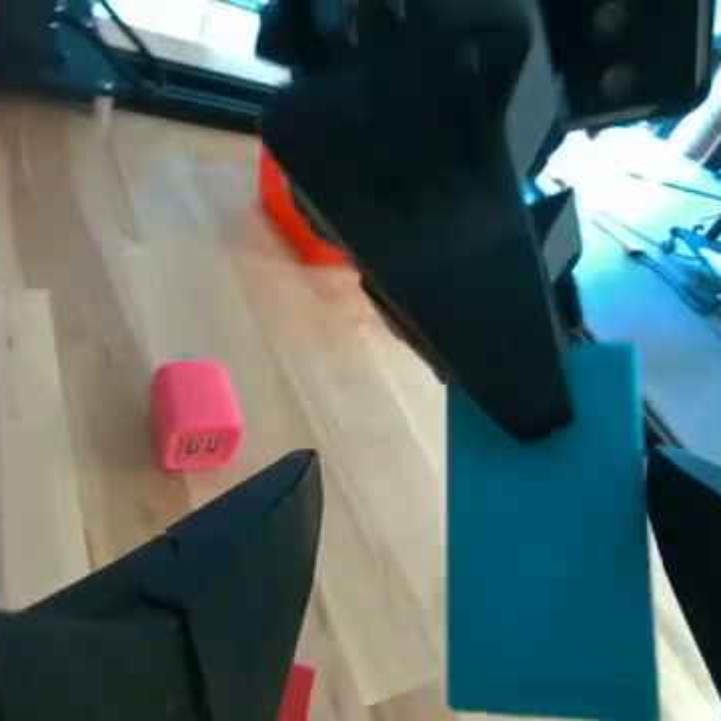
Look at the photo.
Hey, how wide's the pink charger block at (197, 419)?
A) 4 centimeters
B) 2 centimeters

A)

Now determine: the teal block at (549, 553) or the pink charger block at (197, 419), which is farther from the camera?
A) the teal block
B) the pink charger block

B)

